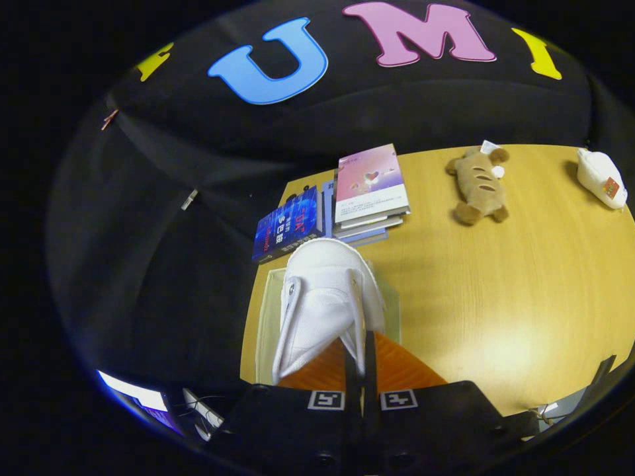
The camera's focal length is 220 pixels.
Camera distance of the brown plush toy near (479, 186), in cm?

Looks like 34.1 cm.

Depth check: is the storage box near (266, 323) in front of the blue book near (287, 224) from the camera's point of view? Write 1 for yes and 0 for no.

1

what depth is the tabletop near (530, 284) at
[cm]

The camera is 24.5 cm from the tabletop near (530, 284).

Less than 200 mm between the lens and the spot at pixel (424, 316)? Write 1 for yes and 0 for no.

0

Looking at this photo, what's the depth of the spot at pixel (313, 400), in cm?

5.8 cm.

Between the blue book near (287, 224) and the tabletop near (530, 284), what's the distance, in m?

Roughly 0.612 m in a straight line.

